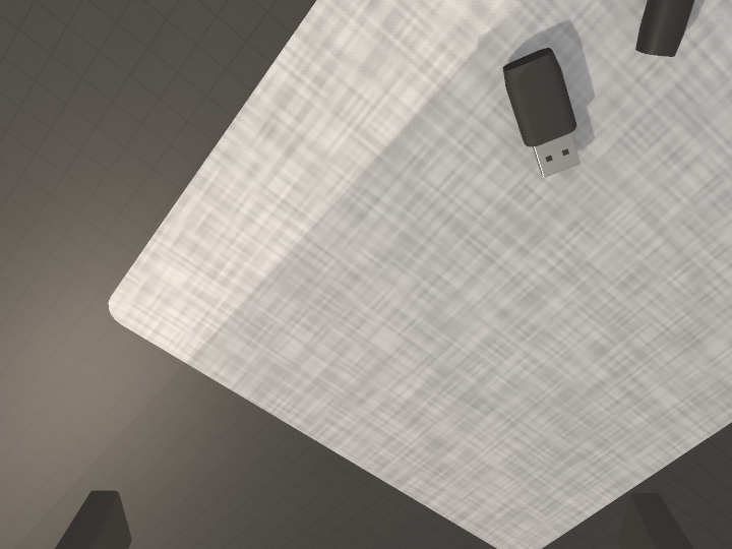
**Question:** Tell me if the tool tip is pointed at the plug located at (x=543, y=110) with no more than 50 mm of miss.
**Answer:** No

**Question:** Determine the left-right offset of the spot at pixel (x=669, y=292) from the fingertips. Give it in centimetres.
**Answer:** Right: 10.9 cm

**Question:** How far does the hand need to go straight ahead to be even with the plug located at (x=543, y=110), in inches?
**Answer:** Around 4.7 in

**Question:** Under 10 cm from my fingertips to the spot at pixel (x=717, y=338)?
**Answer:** No

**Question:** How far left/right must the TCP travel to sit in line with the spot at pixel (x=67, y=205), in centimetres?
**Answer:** Left: 10.8 cm

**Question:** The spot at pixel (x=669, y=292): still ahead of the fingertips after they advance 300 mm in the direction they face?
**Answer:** No

